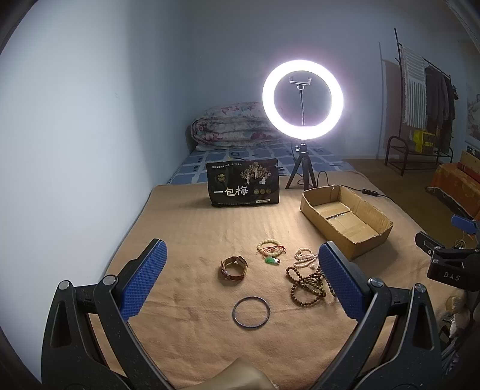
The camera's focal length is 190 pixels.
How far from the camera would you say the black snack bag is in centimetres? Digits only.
61.6
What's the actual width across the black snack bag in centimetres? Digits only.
15.0
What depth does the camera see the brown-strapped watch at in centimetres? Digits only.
39.6
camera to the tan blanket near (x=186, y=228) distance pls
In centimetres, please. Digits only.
53.5
